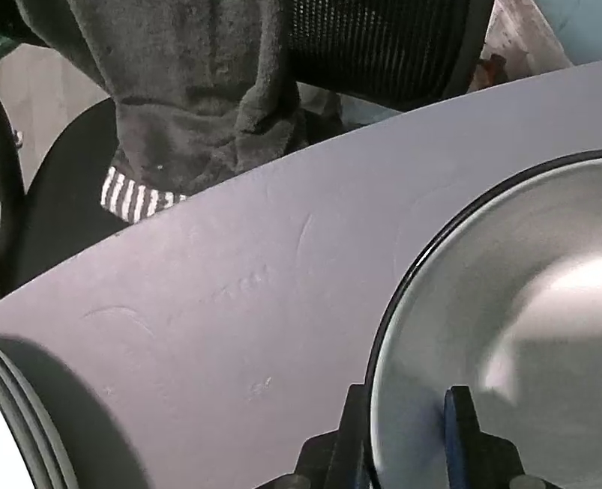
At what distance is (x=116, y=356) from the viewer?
0.193 meters

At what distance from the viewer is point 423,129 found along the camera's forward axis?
0.186 metres

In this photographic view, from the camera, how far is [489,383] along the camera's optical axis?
0.414 feet

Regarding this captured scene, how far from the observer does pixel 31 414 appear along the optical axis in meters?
0.160

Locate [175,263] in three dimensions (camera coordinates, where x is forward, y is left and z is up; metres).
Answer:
(0.194, 0.055, -0.008)

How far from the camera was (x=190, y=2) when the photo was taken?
0.278 metres

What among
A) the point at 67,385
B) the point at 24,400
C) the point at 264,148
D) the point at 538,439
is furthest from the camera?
the point at 264,148

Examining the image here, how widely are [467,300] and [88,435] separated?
0.600 ft

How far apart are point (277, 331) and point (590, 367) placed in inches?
4.65

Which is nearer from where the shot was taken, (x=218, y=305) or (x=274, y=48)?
(x=218, y=305)

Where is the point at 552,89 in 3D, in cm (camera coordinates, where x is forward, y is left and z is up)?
(18.0, -11.1, 7.4)

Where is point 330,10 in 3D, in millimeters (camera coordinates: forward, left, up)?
(274, -12, 153)

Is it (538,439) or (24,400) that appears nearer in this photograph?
(538,439)

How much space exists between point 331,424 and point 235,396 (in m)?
0.041

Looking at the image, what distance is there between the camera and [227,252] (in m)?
0.191

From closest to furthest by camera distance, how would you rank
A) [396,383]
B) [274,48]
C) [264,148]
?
[396,383] < [274,48] < [264,148]

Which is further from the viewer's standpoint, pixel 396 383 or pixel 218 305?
pixel 218 305

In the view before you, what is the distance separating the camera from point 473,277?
10.8cm

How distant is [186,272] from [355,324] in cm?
7.5

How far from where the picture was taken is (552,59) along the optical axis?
0.482m

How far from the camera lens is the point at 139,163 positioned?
1.387 ft

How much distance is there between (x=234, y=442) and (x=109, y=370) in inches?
2.60

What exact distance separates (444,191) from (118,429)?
17.9 centimetres
